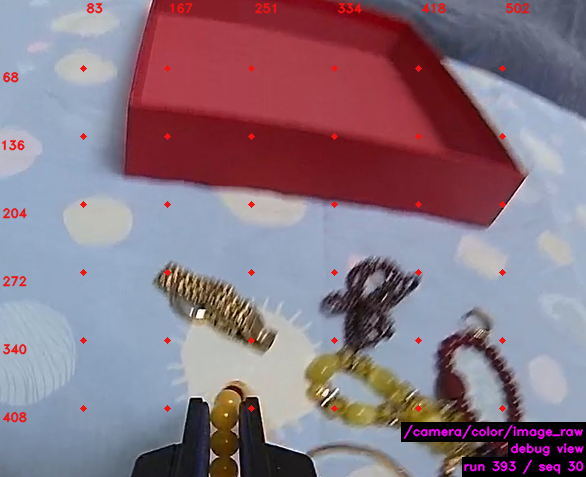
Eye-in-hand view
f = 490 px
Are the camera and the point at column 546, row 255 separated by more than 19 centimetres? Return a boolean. true
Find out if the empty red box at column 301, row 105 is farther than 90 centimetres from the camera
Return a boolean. false
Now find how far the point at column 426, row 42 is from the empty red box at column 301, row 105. Straight line: 15.5 centimetres.
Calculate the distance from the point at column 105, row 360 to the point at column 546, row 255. 30.5 centimetres
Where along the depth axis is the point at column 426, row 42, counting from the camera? The point at column 426, row 42 sits about 41.0 centimetres away.
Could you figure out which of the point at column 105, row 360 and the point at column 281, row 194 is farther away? The farther one is the point at column 281, row 194.
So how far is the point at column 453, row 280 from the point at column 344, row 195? Estimated: 8.0 centimetres.
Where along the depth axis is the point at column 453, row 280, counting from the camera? 27.2 centimetres from the camera.
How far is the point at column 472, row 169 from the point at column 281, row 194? It comes to 11.5 centimetres.
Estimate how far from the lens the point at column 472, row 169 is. The point at column 472, row 169 sits about 27.5 centimetres away.
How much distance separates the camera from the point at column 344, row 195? I'd say 28.0 centimetres.
